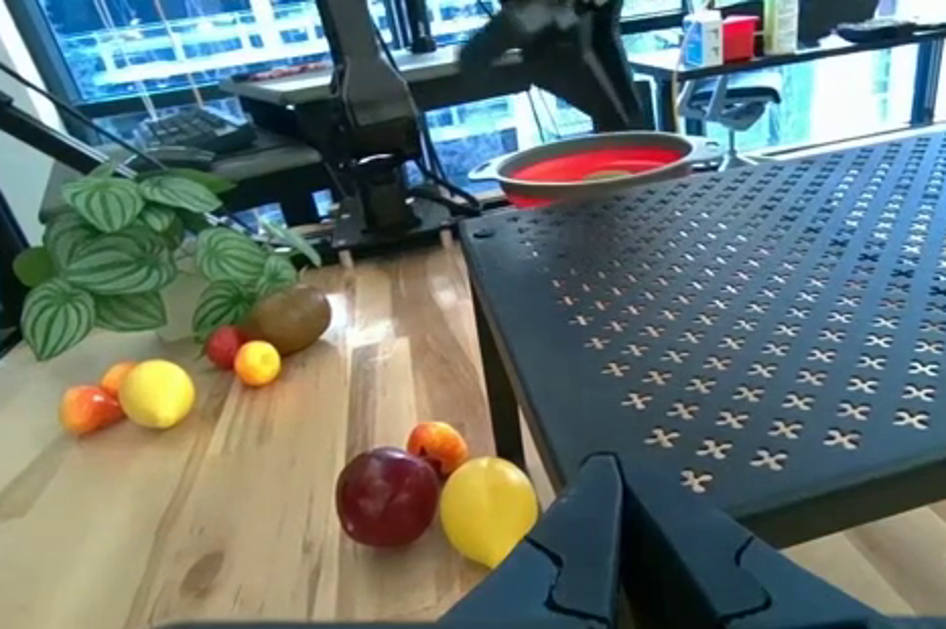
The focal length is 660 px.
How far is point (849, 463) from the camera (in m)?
0.13
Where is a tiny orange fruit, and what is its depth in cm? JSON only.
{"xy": [258, 356], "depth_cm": 49.0}
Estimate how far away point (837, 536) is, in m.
0.30
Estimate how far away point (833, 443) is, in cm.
13.5
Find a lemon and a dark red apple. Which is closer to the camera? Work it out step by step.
Lemon: pixel (155, 394), depth ~ 44.5 cm
Dark red apple: pixel (390, 485), depth ~ 30.1 cm
Compare the depths: 30.1 < 44.5
Answer: dark red apple
